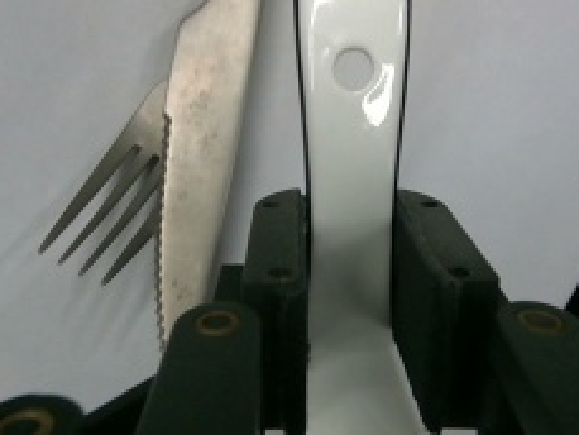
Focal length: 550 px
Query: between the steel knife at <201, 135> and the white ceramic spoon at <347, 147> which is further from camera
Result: the steel knife
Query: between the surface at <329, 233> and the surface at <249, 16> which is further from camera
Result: the surface at <249, 16>
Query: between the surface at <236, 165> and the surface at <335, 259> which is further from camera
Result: the surface at <236, 165>
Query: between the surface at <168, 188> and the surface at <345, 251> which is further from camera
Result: the surface at <168, 188>
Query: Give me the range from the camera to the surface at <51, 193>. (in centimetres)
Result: 15 centimeters
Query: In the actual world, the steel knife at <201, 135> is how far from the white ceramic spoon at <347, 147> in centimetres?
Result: 6 centimeters
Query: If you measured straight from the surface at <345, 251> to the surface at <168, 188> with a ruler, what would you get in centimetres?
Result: 6 centimeters
